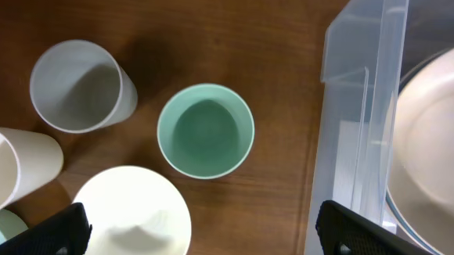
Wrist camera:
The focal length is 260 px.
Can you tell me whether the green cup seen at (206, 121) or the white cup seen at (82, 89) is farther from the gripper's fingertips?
the white cup

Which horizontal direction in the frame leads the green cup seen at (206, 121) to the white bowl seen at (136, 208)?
left

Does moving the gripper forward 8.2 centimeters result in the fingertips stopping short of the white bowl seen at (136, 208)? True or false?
true

